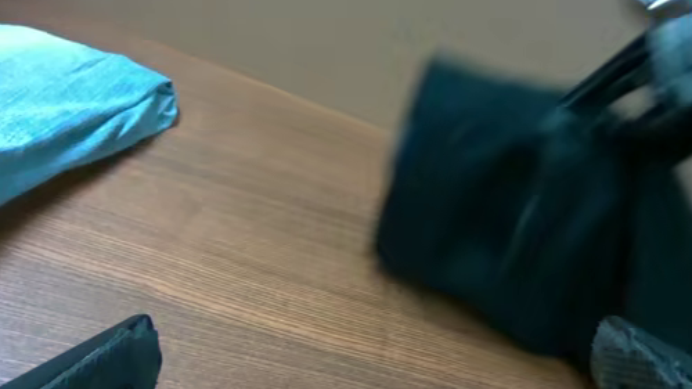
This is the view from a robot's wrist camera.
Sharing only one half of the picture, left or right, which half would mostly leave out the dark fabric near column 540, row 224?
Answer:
left
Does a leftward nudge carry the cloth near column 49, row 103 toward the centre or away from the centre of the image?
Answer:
away from the centre
